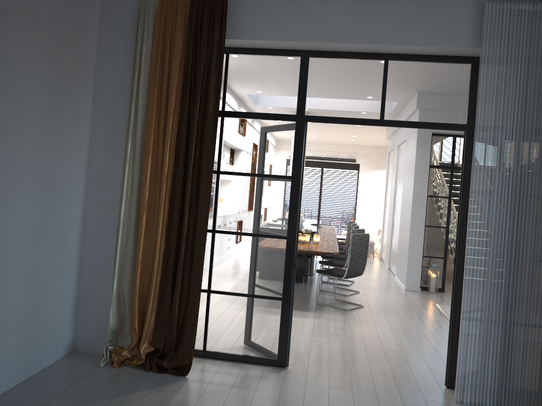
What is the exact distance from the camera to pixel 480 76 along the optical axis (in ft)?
11.7

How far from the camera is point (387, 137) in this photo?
39.2ft

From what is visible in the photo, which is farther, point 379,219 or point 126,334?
point 379,219

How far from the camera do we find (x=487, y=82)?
11.7 ft

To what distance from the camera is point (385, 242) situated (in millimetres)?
11406

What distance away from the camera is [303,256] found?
772 cm

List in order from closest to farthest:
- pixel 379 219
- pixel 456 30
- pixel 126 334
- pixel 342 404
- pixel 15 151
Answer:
pixel 15 151
pixel 342 404
pixel 456 30
pixel 126 334
pixel 379 219

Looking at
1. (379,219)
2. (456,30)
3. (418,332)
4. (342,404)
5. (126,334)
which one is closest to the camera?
(342,404)

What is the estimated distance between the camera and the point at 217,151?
408cm

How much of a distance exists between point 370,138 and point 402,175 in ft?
16.8

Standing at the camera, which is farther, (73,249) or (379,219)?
(379,219)

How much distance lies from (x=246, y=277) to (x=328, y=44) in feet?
6.76

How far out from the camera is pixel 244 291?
403cm

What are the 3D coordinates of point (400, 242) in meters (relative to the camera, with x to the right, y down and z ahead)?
(2.43, 0.97, 8.78)

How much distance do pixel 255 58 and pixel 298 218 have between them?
1429 millimetres

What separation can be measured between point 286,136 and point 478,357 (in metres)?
2.29

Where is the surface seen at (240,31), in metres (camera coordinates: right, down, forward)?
(-0.25, -1.30, 3.84)

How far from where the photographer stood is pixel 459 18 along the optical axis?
3.63m

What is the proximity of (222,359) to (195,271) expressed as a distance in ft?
3.02

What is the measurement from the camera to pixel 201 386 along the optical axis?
348 cm

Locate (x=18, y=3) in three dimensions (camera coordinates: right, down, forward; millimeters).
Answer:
(-1612, -1198, 2999)

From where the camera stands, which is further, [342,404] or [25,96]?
[342,404]

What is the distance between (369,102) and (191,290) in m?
2.11
